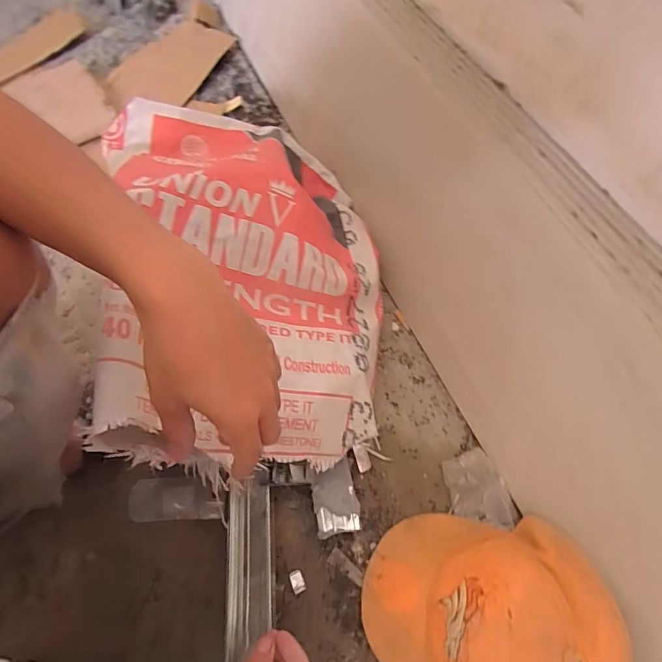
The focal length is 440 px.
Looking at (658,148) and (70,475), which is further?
(70,475)

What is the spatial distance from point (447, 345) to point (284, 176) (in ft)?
0.998

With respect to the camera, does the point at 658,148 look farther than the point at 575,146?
No

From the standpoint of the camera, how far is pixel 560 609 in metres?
0.391

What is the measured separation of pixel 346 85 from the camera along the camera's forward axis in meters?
0.765

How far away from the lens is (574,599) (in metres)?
0.398

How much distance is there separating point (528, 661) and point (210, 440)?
34.2 centimetres

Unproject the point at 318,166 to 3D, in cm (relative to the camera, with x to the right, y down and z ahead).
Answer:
(-2.0, -25.8, 69.6)

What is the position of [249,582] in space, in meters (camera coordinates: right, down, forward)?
(-0.088, 0.271, 0.479)

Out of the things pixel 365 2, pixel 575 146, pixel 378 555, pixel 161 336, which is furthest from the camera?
pixel 365 2

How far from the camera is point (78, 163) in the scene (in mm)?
271

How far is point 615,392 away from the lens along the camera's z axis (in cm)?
41.1

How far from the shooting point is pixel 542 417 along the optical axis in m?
0.489

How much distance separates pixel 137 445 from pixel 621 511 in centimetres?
46.0

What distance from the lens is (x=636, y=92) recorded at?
0.368 meters

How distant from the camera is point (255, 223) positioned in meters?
0.523

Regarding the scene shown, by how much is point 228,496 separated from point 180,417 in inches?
10.10

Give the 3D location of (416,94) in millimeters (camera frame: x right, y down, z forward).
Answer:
(115, -317, 595)

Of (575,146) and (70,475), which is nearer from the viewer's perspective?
(575,146)

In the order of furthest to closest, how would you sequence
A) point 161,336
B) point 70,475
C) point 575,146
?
1. point 70,475
2. point 575,146
3. point 161,336

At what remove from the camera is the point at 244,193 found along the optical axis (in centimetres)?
52.4

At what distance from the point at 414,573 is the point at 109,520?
1.222ft

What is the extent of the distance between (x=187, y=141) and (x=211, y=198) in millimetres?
179
